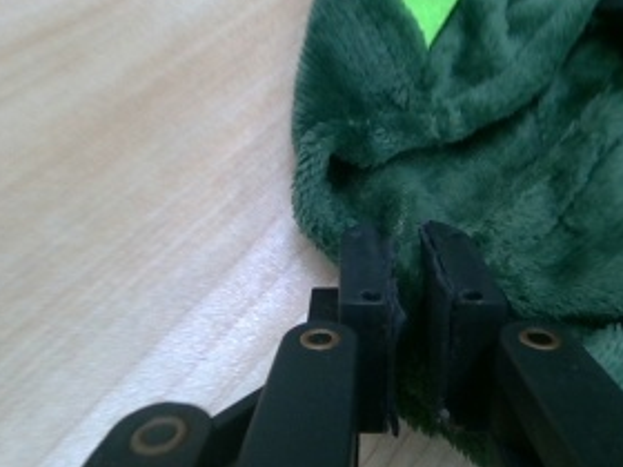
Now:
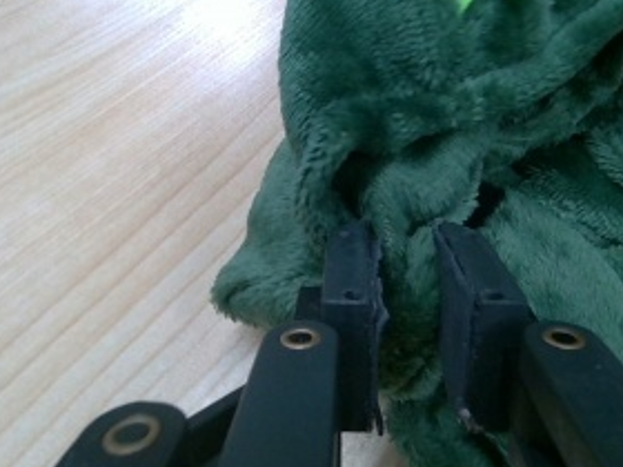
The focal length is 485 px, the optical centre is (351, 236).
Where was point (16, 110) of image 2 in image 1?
[9, 65]
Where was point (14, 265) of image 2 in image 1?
[41, 324]
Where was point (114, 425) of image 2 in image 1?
on the gripper
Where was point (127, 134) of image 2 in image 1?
[186, 125]
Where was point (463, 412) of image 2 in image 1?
on the gripper
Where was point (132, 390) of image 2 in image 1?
out of view
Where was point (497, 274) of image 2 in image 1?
on the gripper
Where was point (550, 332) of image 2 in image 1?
on the gripper
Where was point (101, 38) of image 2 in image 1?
out of view
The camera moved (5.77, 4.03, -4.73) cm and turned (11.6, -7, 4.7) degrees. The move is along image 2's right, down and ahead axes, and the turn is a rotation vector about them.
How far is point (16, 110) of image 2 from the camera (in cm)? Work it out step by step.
Same point in image 1: (9, 65)
Lens distortion: small
Corrected for the turn = (9, 65) rotated by (-11.6, 7, -4.7) degrees = (95, 200)
Shift in y = 200 - 110 = 90 px
Pixels from centre = 200 - 236 = -36 px
Depth = (focal length · move down - pixels from centre · move ahead) / shift = (485 · 4.03 - (-36) · (-4.73)) / 90 = (1954.55 - 170.28) / 90 = 1784.27 / 90 = 19.8 cm
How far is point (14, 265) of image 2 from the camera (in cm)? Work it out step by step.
Same point in image 1: (41, 324)
Lens distortion: small
Corrected for the turn = (41, 324) rotated by (-11.6, 7, -4.7) degrees = (115, 444)
Shift in y = 444 - 265 = 179 px
Pixels from centre = 444 - 236 = 208 px
Depth = (focal length · move down - pixels from centre · move ahead) / shift = (485 · 4.03 - 208 · (-4.73)) / 179 = (1954.55 - (-983.84)) / 179 = 2938.39 / 179 = 16.4 cm
